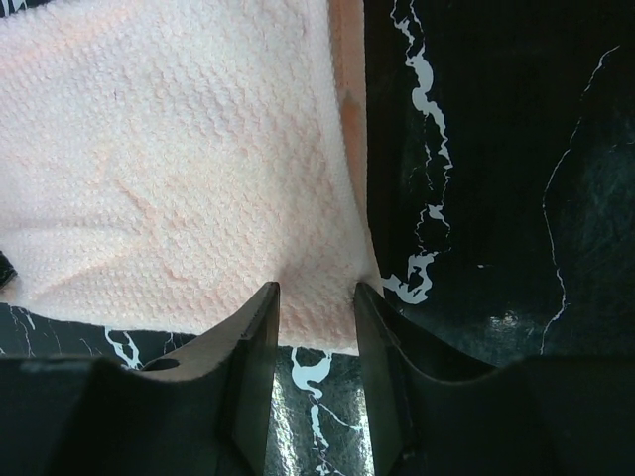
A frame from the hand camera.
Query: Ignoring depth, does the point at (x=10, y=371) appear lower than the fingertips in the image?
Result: yes
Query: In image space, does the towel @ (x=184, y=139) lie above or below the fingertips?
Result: above
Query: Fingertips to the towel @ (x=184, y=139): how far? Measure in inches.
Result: 3.1 inches
